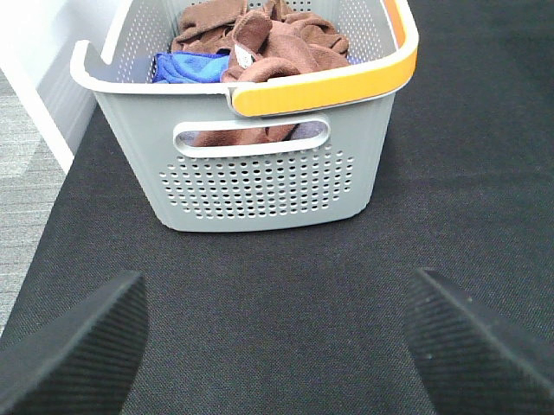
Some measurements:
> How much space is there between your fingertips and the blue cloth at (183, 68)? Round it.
About 0.43 metres from the blue cloth at (183, 68).
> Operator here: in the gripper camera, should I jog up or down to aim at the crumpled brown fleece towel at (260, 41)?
Move the hand up.
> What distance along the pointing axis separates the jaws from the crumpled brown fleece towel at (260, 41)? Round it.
Roughly 0.41 metres ahead of the tips.
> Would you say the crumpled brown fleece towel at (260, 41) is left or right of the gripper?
Left, no doubt.
